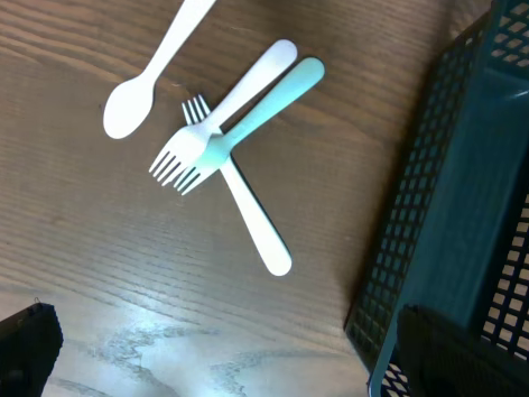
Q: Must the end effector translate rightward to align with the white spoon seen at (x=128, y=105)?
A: nope
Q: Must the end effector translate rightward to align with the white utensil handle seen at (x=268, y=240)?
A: yep
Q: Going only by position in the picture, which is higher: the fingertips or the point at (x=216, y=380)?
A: the fingertips
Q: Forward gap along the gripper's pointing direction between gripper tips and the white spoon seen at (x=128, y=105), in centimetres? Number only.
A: 22.6
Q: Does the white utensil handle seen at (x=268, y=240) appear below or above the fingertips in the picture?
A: above
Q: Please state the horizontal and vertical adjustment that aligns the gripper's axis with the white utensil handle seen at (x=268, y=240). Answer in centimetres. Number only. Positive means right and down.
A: [3.7, 9.6]
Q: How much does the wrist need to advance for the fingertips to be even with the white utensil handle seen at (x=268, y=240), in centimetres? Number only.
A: 18.7
